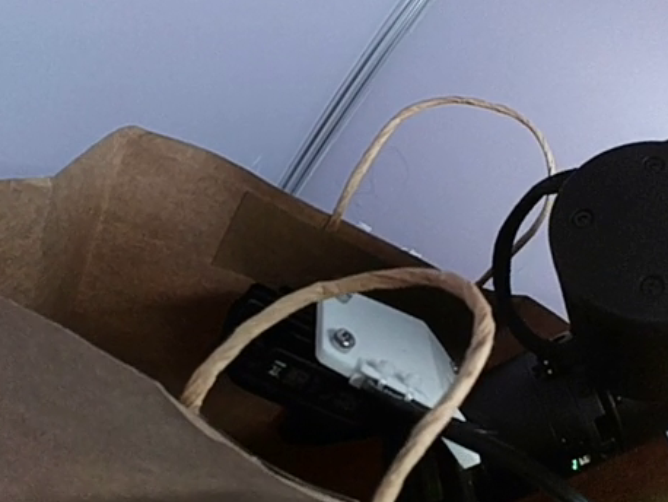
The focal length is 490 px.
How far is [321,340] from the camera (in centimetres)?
13.8

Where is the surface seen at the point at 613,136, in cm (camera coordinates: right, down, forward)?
(42.1, -17.9, 65.2)

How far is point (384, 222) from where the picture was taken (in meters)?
0.891

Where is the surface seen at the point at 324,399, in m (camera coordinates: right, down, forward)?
(-0.003, 0.045, 0.144)

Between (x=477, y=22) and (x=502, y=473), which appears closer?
(x=502, y=473)

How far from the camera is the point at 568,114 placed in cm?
69.5

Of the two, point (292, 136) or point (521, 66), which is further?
point (292, 136)

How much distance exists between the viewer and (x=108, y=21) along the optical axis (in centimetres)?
53.2

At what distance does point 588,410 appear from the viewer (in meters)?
0.151

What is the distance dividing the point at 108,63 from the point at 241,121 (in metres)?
0.276

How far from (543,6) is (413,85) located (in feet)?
0.904

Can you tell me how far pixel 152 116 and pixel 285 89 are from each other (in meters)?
0.246

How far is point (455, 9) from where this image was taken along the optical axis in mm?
806

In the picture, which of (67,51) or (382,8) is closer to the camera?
(67,51)

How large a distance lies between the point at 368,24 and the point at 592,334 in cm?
84.3

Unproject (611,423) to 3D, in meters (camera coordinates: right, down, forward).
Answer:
(0.099, 0.061, 0.149)

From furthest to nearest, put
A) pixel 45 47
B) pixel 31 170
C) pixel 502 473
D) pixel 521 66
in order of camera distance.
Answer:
1. pixel 521 66
2. pixel 31 170
3. pixel 45 47
4. pixel 502 473

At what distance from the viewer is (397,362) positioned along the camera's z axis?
0.149 metres

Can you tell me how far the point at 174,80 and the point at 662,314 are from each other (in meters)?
0.701

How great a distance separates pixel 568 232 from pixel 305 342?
7.8cm

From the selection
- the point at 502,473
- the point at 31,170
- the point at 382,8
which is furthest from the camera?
the point at 382,8

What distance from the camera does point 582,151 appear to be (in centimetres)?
68.3

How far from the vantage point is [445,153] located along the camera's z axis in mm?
821
